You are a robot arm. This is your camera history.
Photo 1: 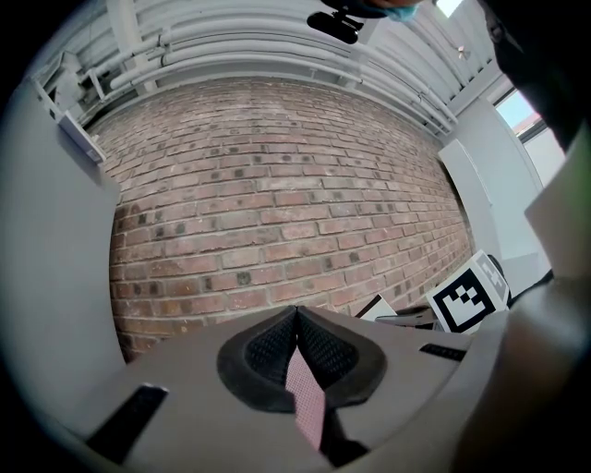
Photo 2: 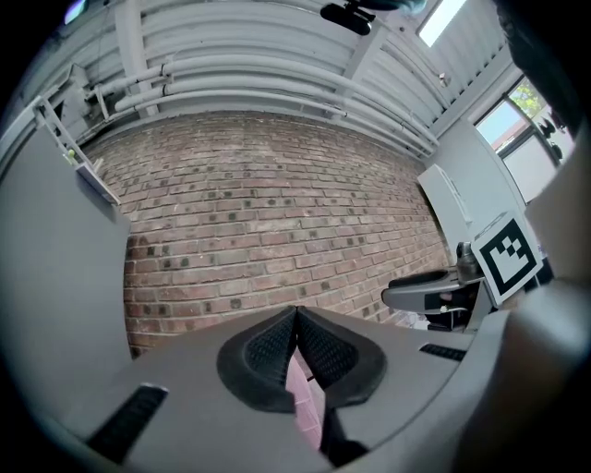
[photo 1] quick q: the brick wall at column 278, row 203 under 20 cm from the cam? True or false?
False.

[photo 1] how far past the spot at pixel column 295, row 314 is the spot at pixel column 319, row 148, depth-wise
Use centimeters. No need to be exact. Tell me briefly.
Looks like 46 cm.

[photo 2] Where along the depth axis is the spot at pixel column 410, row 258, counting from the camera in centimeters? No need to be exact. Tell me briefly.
The camera is 79 cm from the spot at pixel column 410, row 258.

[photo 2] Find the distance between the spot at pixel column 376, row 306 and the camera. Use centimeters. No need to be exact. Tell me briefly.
Its depth is about 60 cm.

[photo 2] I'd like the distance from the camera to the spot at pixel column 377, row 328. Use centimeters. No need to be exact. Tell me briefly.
6 cm from the camera.

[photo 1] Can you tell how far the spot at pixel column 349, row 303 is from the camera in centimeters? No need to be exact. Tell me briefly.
The camera is 42 cm from the spot at pixel column 349, row 303.

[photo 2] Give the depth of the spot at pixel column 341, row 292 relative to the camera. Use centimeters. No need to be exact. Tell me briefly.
Looks like 58 cm.

